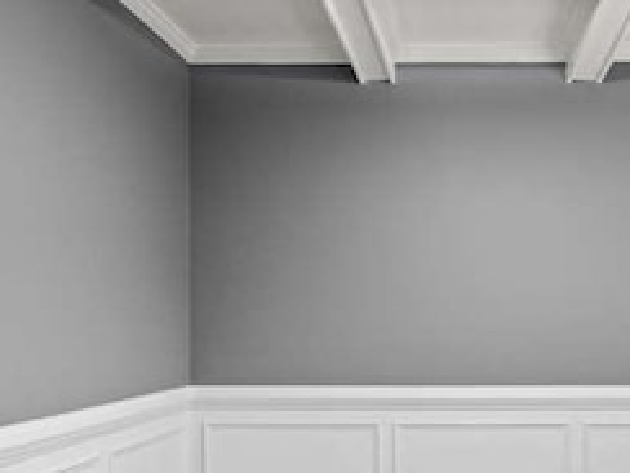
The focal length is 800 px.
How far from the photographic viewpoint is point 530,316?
13.8 ft

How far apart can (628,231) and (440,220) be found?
1.04m

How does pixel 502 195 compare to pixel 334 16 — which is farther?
pixel 502 195

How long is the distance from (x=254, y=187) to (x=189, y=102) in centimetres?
59

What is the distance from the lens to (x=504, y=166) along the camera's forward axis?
4.33 meters

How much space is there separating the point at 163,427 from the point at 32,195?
149 cm

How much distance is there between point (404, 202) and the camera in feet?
14.5

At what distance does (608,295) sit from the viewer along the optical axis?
413 cm

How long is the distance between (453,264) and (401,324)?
17.0 inches

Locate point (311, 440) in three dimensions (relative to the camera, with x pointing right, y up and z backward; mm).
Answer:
(-12, -1121, -4351)

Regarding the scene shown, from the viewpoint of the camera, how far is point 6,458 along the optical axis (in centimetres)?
281

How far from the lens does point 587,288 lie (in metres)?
4.16

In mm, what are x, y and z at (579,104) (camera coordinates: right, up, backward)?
(1454, 723, -4292)

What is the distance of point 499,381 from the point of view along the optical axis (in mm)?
4206

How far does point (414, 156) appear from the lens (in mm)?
4440

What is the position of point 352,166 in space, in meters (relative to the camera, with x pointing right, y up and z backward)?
(0.23, 0.37, -4.50)

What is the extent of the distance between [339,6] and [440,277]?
4.98ft

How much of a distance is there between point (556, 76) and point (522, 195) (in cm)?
67

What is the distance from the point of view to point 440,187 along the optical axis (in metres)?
4.39

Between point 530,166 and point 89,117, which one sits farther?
point 530,166
